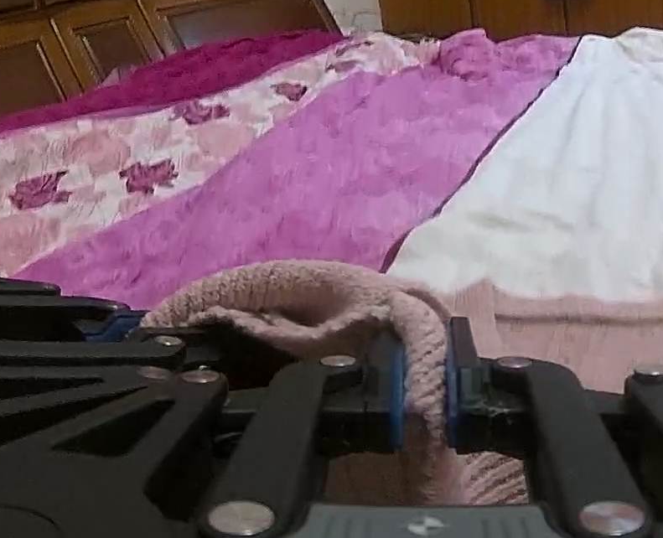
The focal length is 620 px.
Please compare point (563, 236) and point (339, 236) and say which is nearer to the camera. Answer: point (563, 236)
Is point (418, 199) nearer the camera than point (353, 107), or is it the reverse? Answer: point (418, 199)
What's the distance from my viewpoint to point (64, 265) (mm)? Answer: approx. 681 millimeters
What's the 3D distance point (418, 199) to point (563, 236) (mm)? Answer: approx. 190 millimeters
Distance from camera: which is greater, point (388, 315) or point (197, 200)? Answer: point (197, 200)
